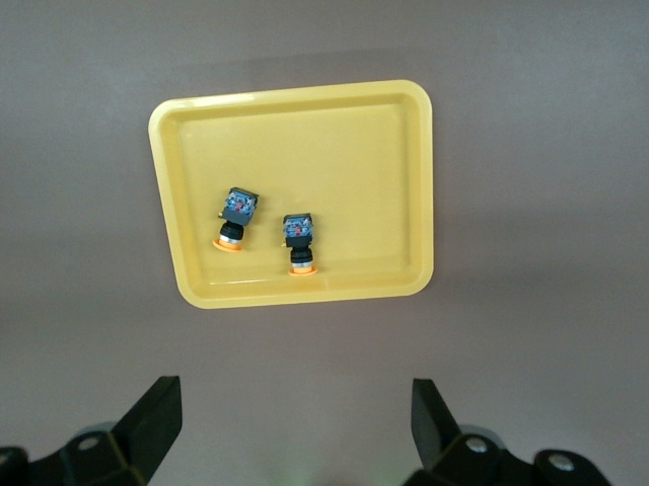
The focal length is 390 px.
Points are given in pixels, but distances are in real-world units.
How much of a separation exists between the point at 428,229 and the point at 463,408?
0.969 ft

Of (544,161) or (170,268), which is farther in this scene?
(170,268)

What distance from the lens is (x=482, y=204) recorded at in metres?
0.51

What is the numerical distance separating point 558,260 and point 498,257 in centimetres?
8.1

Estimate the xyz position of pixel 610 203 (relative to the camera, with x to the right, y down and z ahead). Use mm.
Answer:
(368, -54, 503)

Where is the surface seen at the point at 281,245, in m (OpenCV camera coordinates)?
(-0.061, 0.001, 0.525)

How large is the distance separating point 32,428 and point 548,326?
79.5cm

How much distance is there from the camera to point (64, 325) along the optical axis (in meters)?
0.56

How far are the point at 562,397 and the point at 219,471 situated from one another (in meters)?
0.55

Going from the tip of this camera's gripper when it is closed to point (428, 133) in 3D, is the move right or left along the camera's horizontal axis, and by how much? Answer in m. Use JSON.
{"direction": "right", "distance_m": 0.130}

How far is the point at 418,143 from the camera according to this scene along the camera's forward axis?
1.539 feet

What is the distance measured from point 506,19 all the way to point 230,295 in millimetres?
477

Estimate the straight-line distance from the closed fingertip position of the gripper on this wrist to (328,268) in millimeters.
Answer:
371

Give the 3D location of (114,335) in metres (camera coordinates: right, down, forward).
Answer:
(-0.309, 0.132, 0.565)

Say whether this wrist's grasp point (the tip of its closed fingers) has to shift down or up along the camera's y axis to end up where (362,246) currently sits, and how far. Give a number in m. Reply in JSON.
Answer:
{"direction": "up", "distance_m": 0.057}

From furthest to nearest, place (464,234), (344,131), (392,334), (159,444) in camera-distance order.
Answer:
(392,334)
(464,234)
(344,131)
(159,444)

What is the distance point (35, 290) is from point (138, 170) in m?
0.24

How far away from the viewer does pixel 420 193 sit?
1.581ft

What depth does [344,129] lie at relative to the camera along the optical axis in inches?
19.06

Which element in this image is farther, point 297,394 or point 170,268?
point 297,394

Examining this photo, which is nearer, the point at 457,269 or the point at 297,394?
the point at 457,269

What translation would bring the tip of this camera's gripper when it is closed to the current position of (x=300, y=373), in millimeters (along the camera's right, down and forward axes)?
(-28, 130, 413)

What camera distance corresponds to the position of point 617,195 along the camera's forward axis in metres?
0.50

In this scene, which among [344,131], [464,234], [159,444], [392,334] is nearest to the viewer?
[159,444]

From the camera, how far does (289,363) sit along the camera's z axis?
573mm

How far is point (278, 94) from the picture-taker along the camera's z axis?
0.45 meters

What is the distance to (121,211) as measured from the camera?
0.52 meters
